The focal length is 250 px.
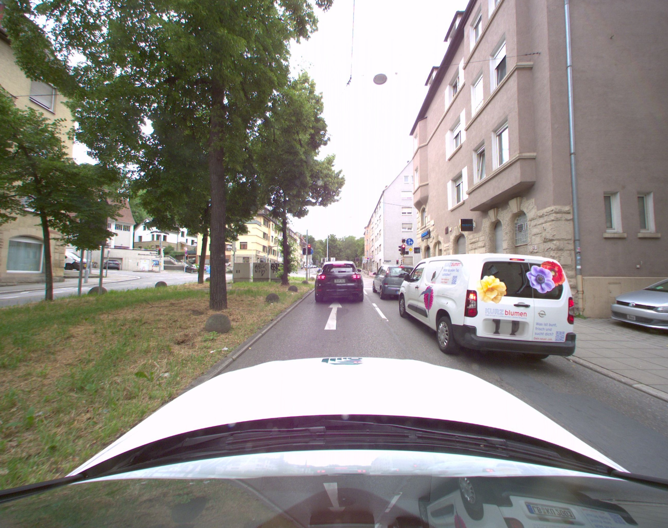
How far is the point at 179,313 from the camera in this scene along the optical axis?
6.26 m

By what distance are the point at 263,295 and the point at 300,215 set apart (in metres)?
7.27

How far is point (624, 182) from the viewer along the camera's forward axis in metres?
7.82

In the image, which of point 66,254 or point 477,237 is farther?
point 66,254

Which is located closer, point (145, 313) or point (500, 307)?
point (500, 307)

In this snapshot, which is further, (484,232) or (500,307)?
(484,232)

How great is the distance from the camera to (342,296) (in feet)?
32.2

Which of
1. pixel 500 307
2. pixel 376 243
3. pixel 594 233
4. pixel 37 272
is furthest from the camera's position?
pixel 376 243

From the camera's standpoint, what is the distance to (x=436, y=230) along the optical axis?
17.9 metres

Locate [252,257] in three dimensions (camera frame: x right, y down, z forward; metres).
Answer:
(-17.10, -1.00, 49.61)

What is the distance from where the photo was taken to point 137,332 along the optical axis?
4.57 meters

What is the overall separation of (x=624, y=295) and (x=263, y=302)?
1053 centimetres

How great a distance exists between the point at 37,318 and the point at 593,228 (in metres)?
14.5

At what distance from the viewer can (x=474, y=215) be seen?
12.8 meters

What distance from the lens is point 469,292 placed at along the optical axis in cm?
381

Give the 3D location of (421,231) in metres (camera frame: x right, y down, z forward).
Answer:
(7.10, -2.58, 21.35)

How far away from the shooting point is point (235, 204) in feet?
31.2

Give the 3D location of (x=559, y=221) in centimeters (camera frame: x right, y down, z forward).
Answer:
(690, -126, 781)

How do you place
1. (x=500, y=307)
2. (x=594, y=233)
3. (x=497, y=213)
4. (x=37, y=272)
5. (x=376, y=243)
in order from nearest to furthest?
(x=500, y=307) < (x=594, y=233) < (x=497, y=213) < (x=37, y=272) < (x=376, y=243)

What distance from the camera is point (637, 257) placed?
7672 mm

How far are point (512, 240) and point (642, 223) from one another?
133 inches

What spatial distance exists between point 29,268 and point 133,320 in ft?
56.8

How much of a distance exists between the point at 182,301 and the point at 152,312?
152 cm
